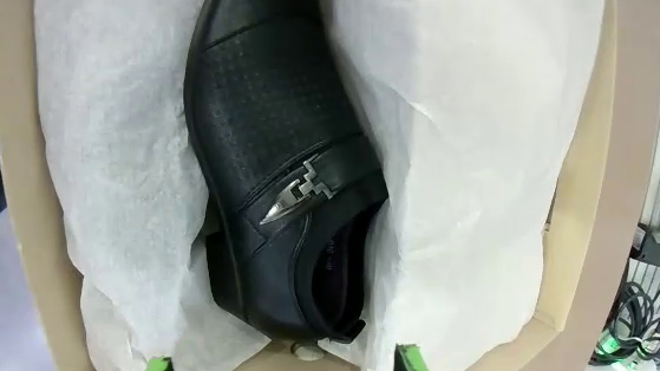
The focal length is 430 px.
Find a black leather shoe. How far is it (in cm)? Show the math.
Position in the image: (274, 160)
Opposite edges: (197, 152), (361, 128)
Span in the image = sqrt((361 - 197)^2 + (152 - 128)^2) = 166 px
Physical span: about 9.4 cm
Distance = focal length * physical span / span in the image = 430 * 9.4 / 166 = 24.3 cm
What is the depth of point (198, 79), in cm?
21.9
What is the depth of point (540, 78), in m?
0.213
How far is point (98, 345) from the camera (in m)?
0.281
